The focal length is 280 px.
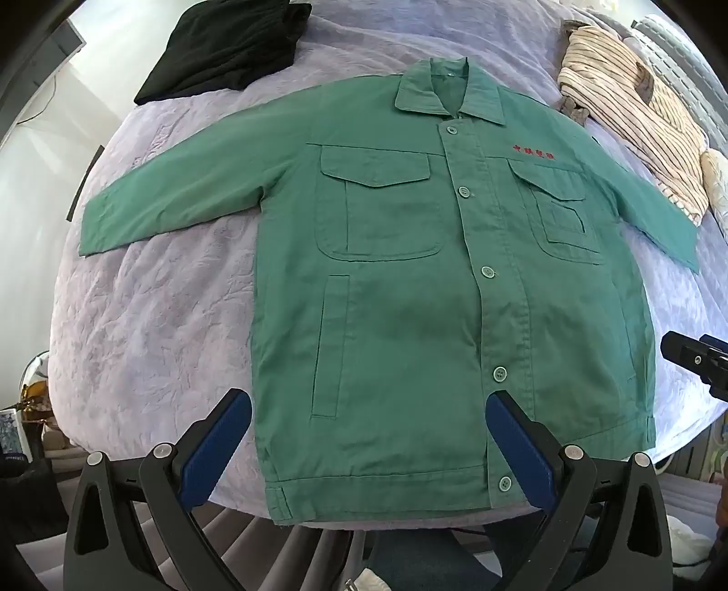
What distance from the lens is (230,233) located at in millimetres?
326

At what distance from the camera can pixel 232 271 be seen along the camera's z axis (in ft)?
1.03

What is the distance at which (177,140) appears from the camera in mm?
384

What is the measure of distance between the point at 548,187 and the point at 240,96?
0.56 m

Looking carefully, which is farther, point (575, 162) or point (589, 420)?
point (575, 162)

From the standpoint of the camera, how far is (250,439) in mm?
261

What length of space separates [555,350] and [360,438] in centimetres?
22.6

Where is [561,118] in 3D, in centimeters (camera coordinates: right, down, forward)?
(37.9, -36.1, 33.8)

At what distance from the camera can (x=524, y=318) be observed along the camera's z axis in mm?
263

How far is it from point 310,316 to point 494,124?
406 millimetres

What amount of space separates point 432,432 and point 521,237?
241 mm

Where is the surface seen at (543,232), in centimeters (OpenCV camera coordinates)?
(22.9, -9.6, 29.1)

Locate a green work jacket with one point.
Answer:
[409, 291]

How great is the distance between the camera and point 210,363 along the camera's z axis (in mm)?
286

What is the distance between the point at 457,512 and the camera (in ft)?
0.74

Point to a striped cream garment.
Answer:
(637, 118)

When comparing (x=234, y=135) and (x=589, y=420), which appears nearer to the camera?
(x=589, y=420)

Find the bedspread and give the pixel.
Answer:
[150,318]

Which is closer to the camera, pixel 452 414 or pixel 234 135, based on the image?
pixel 452 414

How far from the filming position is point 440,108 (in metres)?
0.34

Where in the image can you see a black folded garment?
(227,46)
